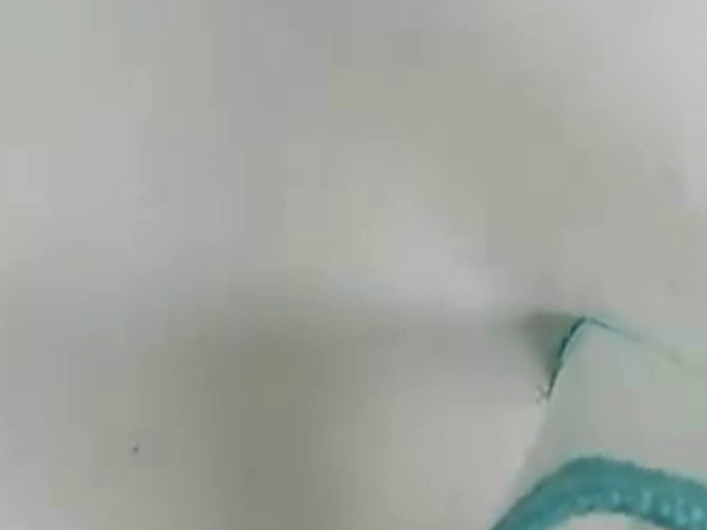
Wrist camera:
Using depth, how far is point <100, 28> from point <543, 205> (centimetres)? Reply in plain English.

The actual distance between point <100, 28> and point <543, 205> is close to 13.4 centimetres.

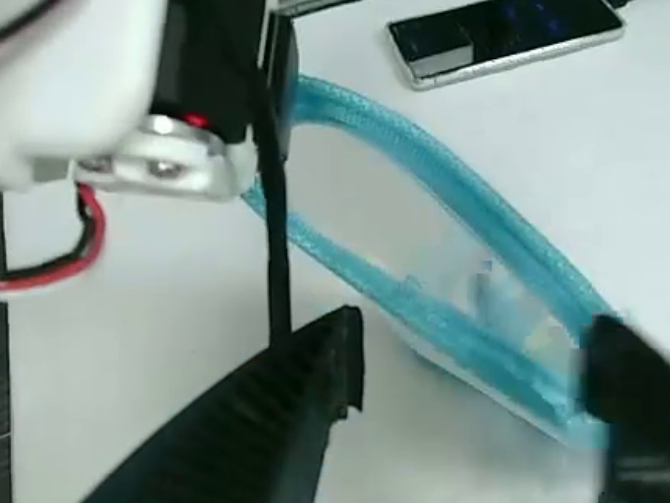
Using depth, how far is the pouch at pixel <424, 241> from the phone at pixel <502, 24> (centimetres)? Reply in plain English.

The actual distance between the pouch at pixel <424, 241> and the phone at pixel <502, 24> is close to 24.0 centimetres.

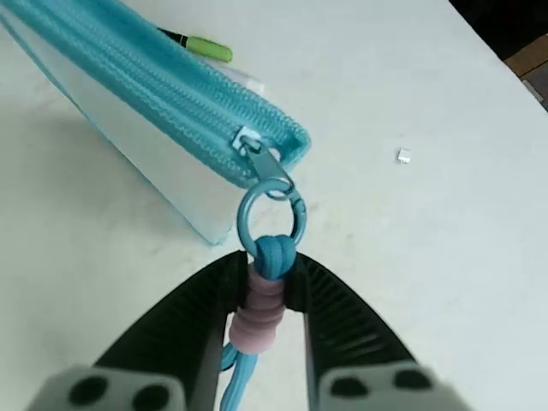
Using depth, how far is the small white scrap at pixel <404, 155> from point <345, 297> (centimetres)? Reply in plain English.

The actual distance between the small white scrap at pixel <404, 155> and point <345, 297> is close to 28.5 centimetres.

